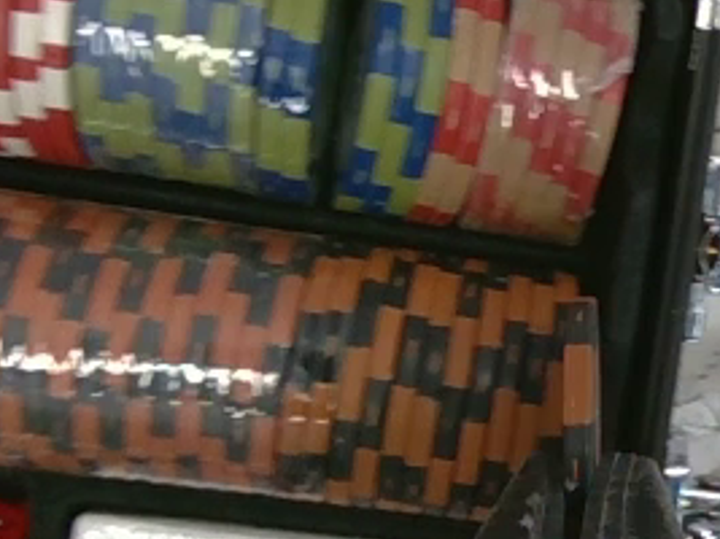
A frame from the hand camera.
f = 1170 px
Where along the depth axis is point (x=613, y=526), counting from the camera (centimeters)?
11.0cm

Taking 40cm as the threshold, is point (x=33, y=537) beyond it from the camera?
nope

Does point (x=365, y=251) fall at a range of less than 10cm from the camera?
nope

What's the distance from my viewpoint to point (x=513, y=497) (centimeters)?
12.2cm

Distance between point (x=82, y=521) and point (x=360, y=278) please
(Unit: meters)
0.058m

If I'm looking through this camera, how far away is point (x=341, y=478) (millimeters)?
168mm

